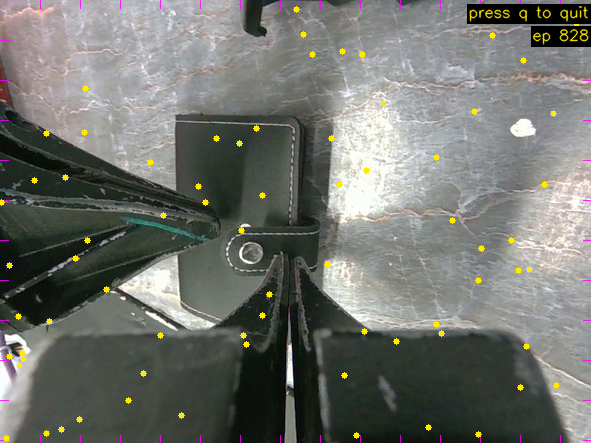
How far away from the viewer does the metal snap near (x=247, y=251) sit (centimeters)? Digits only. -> 14.8
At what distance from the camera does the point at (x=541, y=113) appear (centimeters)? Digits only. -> 11.9
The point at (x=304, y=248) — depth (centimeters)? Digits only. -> 15.4
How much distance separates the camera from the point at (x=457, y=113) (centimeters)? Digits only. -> 13.1
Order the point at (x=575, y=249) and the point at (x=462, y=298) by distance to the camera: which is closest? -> point at (x=575, y=249)
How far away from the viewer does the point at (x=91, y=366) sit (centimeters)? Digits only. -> 3.2
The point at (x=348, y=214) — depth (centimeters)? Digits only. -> 16.1
